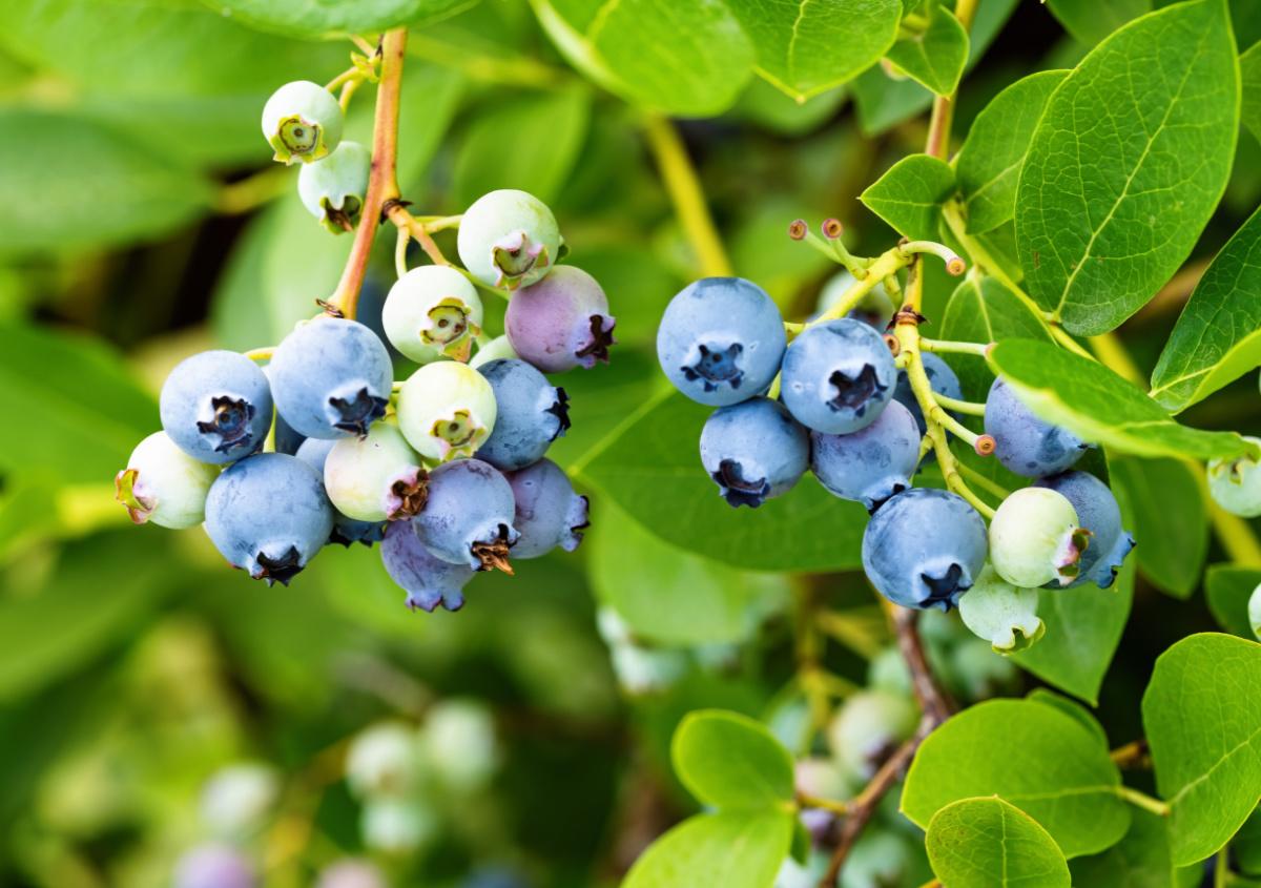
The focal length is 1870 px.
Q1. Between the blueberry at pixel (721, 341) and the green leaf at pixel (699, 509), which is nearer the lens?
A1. blueberry

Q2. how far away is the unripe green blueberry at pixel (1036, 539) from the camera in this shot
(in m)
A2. 0.21

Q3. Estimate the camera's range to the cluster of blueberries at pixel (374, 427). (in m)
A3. 0.22

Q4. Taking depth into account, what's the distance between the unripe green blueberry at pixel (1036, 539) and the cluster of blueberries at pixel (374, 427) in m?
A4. 0.08

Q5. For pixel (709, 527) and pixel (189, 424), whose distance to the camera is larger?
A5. pixel (709, 527)

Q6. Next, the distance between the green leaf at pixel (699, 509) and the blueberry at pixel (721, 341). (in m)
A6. 0.06

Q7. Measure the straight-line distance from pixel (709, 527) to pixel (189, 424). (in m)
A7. 0.08

